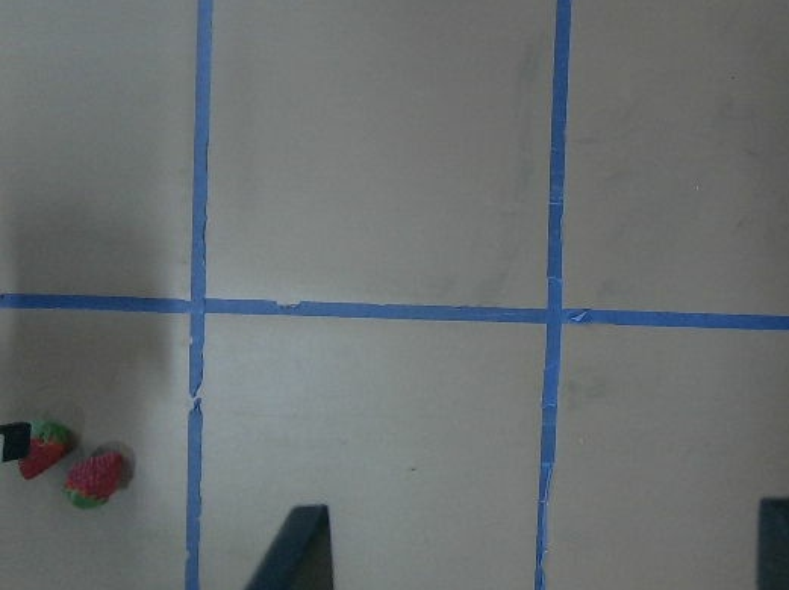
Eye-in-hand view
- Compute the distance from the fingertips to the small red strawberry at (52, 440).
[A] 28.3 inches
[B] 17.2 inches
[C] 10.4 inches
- [B]
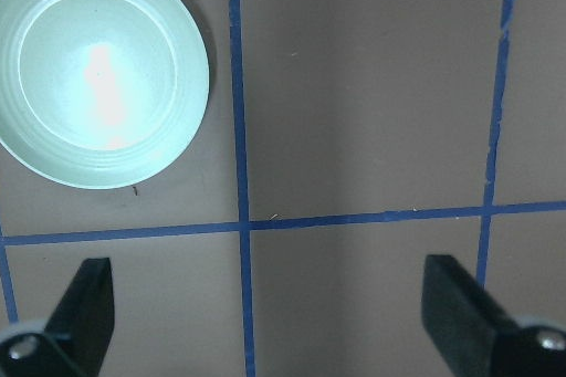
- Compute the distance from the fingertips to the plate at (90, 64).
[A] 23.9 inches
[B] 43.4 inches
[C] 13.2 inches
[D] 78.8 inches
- [C]
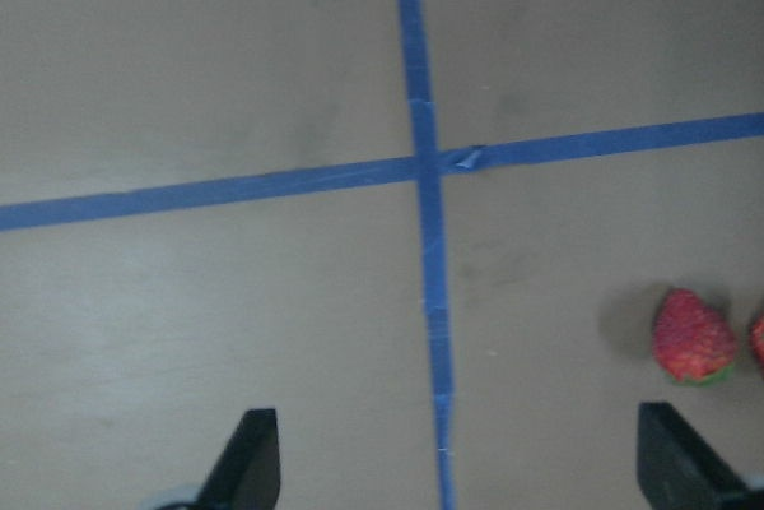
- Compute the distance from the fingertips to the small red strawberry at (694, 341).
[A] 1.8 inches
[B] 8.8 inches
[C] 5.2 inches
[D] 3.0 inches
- [C]
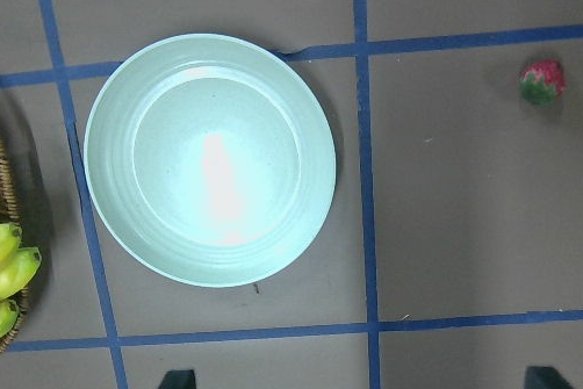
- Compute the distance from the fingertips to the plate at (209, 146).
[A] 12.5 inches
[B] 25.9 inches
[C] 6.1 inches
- [A]
